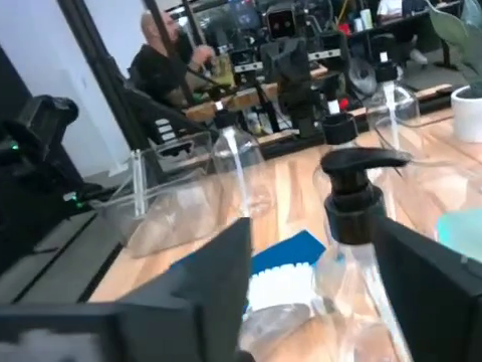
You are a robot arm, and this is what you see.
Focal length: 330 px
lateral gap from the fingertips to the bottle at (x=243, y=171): left by 3.2 inches
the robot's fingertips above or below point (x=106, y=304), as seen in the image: above
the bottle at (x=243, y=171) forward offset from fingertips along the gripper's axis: 14.7 inches
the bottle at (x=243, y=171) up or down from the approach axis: down
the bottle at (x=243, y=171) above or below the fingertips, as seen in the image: above
